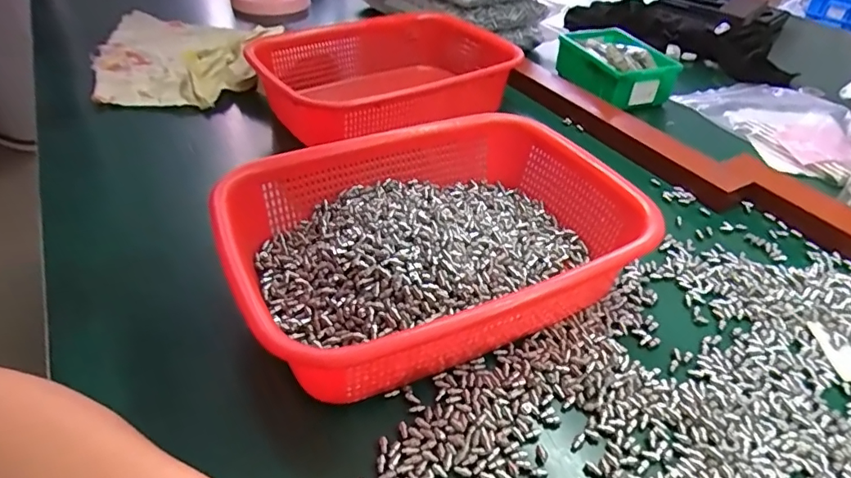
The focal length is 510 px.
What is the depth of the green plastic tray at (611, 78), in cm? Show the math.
Opposite edges: (559, 36), (670, 95)
Real size: about 17.2 cm
Apparent size = sqrt((670 - 559)^2 + (95 - 36)^2) = 126 px
Distance = focal length * real size / apparent size = 510 * 17.2 / 126 = 69.6 cm
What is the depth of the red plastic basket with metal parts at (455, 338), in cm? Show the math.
Opposite edges: (248, 327), (648, 195)
Real size: about 31.2 cm
Apparent size = sqrt((648 - 248)^2 + (327 - 195)^2) = 421 px
Distance = focal length * real size / apparent size = 510 * 31.2 / 421 = 37.8 cm
